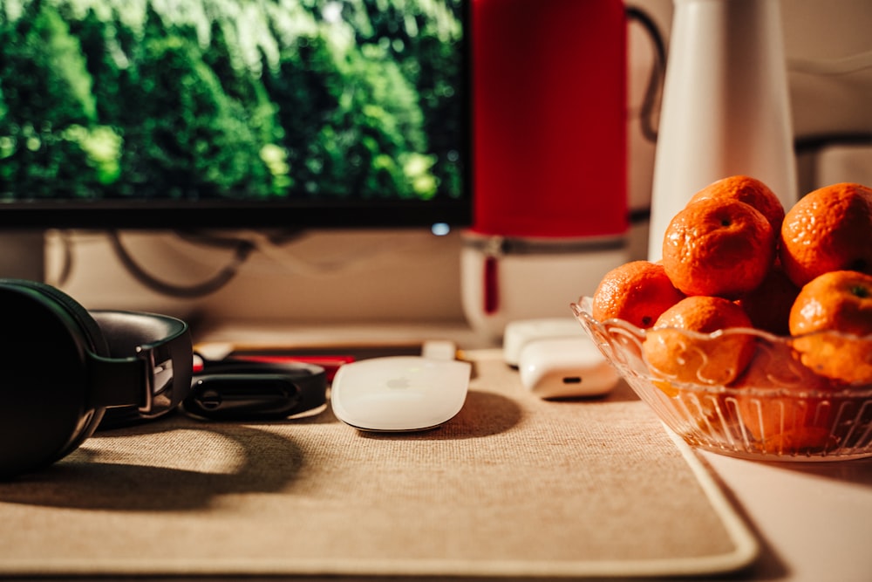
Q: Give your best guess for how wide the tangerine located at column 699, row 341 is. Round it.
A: Approximately 5 centimeters.
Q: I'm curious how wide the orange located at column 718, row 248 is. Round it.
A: Approximately 5 centimeters.
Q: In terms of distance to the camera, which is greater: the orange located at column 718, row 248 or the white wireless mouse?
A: The white wireless mouse.
